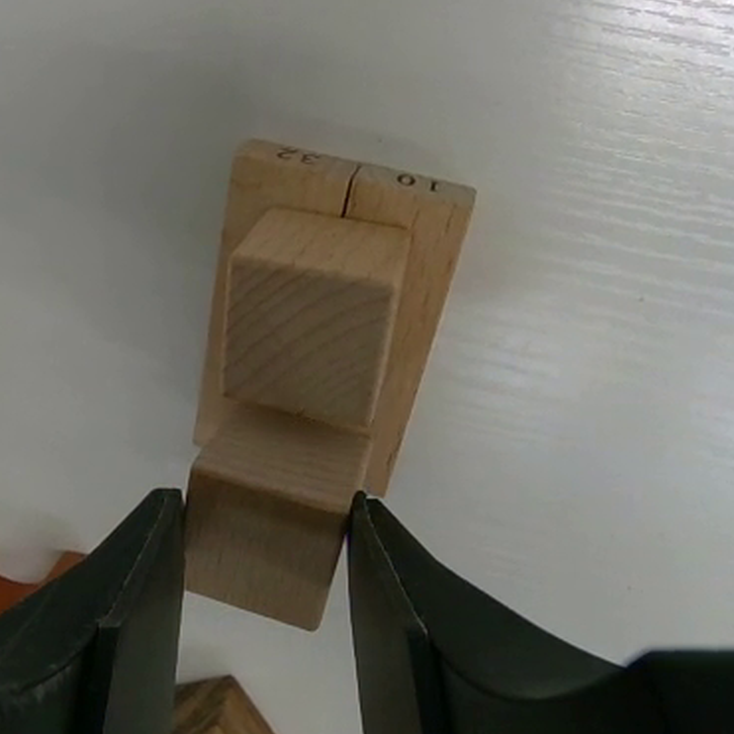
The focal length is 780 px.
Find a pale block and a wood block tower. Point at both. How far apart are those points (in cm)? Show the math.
Pale block: at (264, 576), depth ≈ 14.4 cm
Wood block tower: at (313, 319), depth ≈ 13.8 cm
Gap across the image ≈ 4.8 cm
Depth gap = 14.4 - 13.8 = 0.6 cm
Straight-line distance = √(gap across the image² + depth gap²) = √(4.8² + 0.6²) = 4.8 cm
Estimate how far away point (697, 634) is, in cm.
20.4
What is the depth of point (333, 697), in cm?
25.2
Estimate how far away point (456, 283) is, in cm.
17.4
